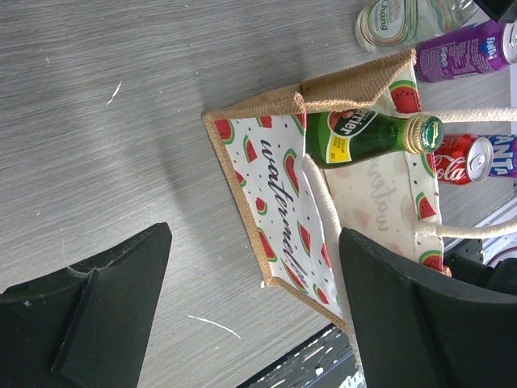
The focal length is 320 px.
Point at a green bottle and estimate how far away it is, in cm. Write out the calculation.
Location: (350, 137)
Edges: (371, 111), (376, 156)
Span in pixels = sqrt((376 - 371)^2 + (156 - 111)^2) = 45 px
Physical span ≈ 3.7 cm
Depth = focal length * physical span / span in pixels = 320 * 3.7 / 45 = 26.3 cm
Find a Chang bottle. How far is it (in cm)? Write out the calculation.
Location: (388, 23)
Edges: (355, 26), (460, 26)
Span in pixels = 460 - 355 = 105 px
Physical span ≈ 11.8 cm
Depth = focal length * physical span / span in pixels = 320 * 11.8 / 105 = 36.0 cm
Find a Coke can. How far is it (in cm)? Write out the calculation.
Location: (464, 158)
Edges: (462, 134), (465, 184)
Span in pixels = sqrt((465 - 462)^2 + (184 - 134)^2) = 50 px
Physical span ≈ 5.9 cm
Depth = focal length * physical span / span in pixels = 320 * 5.9 / 50 = 37.8 cm
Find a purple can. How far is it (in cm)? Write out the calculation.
Location: (503, 143)
Edges: (498, 134), (498, 176)
Span in pixels = 176 - 134 = 42 px
Physical span ≈ 6.3 cm
Depth = focal length * physical span / span in pixels = 320 * 6.3 / 42 = 48.0 cm
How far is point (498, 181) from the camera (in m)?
0.618
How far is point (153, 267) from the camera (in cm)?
12.7
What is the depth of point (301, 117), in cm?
20.6
